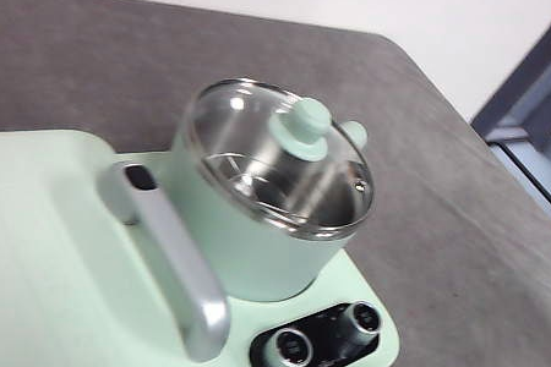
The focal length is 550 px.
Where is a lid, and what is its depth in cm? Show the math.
Pixel: (269, 146)
Edge pixels: (187, 114), (372, 199)
Apparent size = √((372 - 187)² + (199 - 114)²) = 204 px
Actual size ≈ 15.2 cm
Distance from the camera = focal length × actual size / apparent size = 550 × 15.2 / 204 = 41.0 cm
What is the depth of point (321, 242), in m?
0.399
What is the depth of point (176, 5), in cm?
75.8
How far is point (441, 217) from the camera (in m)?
0.776
